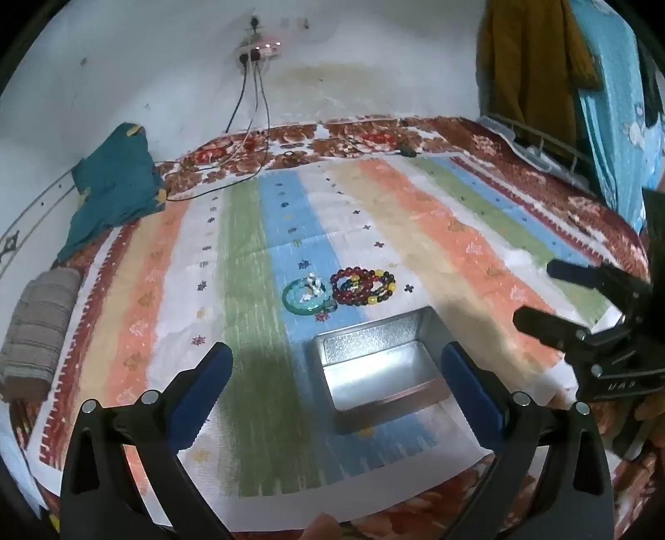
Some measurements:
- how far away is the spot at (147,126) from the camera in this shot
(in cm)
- Roughly 72.7 cm.
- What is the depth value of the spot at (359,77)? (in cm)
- It's 87.4 cm away.
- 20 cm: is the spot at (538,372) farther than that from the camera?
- Yes.
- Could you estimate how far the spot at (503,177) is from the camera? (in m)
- It's roughly 0.771 m from the lens.
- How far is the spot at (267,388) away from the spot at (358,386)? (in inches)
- They're about 4.2 in apart.
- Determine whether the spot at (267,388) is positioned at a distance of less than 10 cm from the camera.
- No.
